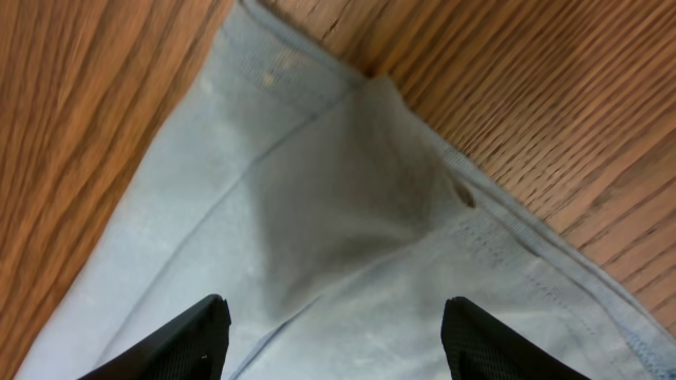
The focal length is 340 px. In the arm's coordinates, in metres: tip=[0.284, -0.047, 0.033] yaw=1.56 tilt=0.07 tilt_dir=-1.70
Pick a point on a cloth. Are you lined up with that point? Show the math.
Cloth: pixel (306, 209)
Going straight down, the gripper lands at: (342, 234)
Gap right in the picture ≈ -0.013 m
Gap up in the picture ≈ 0.011 m
Picture right, in the arm's axes = (cos(yaw), sin(yaw)) = (cos(1.56), sin(1.56)) = (0.011, 1.000)
Picture up, in the arm's axes = (-sin(yaw), cos(yaw)) = (-1.000, 0.011)
Move = gap right × picture right + gap up × picture up = -0.013 × (0.011, 1.000) + 0.011 × (-1.000, 0.011) = (-0.011, -0.013) m
New position = tip + move = (0.284, -0.047) + (-0.011, -0.013) = (0.273, -0.060) m
Distance to move = √((-0.011)² + (-0.013)²) = 0.017 m
Lined up (within 0.02 m)? 0.017 < 0.02, so yes
